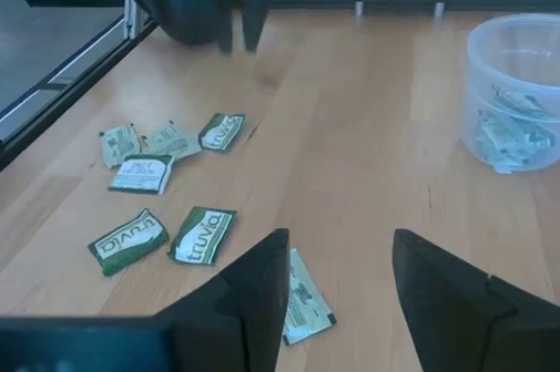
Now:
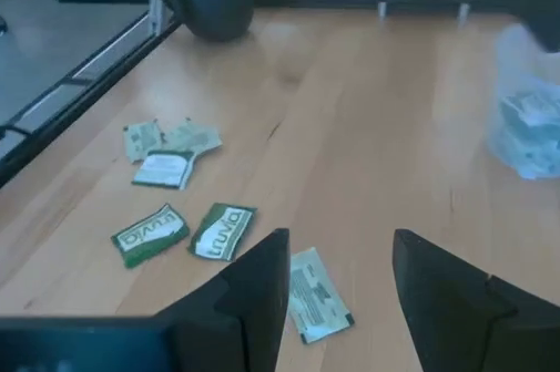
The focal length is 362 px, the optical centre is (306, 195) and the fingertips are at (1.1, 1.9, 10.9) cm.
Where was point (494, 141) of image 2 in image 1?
[469, 137]
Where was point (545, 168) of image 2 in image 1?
[519, 162]
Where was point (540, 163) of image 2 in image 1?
[515, 157]
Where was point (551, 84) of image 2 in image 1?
[520, 81]
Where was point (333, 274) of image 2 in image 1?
[315, 274]
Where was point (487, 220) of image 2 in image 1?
[465, 216]
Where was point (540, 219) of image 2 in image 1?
[516, 214]
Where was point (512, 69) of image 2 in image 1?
[485, 66]
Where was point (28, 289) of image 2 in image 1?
[3, 301]
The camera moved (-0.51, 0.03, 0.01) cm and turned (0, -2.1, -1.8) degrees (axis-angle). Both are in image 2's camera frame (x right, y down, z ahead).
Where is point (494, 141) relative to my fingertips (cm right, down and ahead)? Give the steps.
Same point in image 1: (469, 137)
Lens distortion: small
Corrected for the turn = (469, 137) rotated by (0, 2.1, 1.8) degrees = (487, 141)
Disparity in x = 487 − 494 = -7 px, too small to triangulate
Estimated depth ≈ 29.3 cm
Right of the camera = (x − centre x) × depth ÷ focal length = (494 − 306) × 29.3 ÷ 362 = 15.2 cm
Down from the camera = (y − centre y) × depth ÷ focal length = (141 − 195) × 29.3 ÷ 362 = -4.4 cm
From the fingertips = (right, down, depth) − fingertips = (15.2, -4.4, 29.3) − (1.1, 1.9, 10.9) = (14.1, -6.3, 18.4) cm
Between the fingers? no
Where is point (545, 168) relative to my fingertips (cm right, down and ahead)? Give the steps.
Same point in image 1: (519, 162)
Lens distortion: small
Corrected for the turn = (519, 162) rotated by (0, 2.1, 1.8) degrees = (538, 168)
Disparity in x = 538 − 545 = -7 px, too small to triangulate
Estimated depth ≈ 27.1 cm
Right of the camera ≈ 18.1 cm
Down from the camera ≈ -2.0 cm
From the fingertips = (right, down, depth) − fingertips = (18.1, -2.0, 27.1) − (1.1, 1.9, 10.9) = (17.0, -3.9, 16.2) cm
Between the fingers? no
